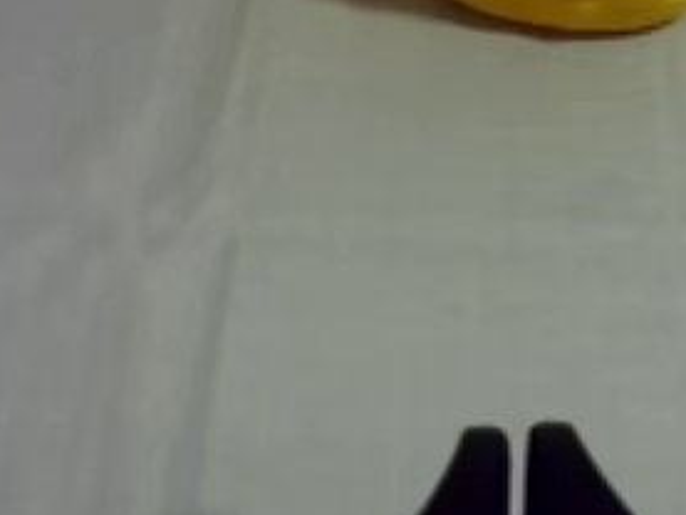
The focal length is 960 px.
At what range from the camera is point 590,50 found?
38.2 centimetres

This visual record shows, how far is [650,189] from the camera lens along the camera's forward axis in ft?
1.153

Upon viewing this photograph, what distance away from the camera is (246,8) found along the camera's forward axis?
0.392m

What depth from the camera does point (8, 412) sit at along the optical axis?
0.315 meters

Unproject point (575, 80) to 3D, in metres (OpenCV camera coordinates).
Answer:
(0.093, -0.072, 0.375)

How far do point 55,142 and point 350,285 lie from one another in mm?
132

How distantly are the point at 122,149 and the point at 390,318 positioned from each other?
0.123 metres

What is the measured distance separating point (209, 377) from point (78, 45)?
0.520 feet

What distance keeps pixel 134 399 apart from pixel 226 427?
0.109 ft

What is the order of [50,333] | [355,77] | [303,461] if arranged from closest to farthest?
[303,461] → [50,333] → [355,77]

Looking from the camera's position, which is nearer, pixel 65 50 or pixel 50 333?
pixel 50 333

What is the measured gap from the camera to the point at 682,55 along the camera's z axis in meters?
0.381

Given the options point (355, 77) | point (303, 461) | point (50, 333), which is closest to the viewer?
point (303, 461)

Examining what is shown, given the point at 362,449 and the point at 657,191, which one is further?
the point at 657,191

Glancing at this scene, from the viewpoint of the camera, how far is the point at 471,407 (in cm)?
31.3

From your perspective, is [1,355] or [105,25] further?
[105,25]

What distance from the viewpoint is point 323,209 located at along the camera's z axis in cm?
34.9

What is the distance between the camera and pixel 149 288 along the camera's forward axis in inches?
13.20

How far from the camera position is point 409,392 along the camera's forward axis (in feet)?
1.038

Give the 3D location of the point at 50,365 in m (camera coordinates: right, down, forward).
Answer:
(-0.103, 0.037, 0.322)

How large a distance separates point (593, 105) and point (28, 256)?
226mm

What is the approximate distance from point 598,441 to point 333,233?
118 millimetres

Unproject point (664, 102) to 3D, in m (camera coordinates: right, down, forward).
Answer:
(0.130, -0.064, 0.370)
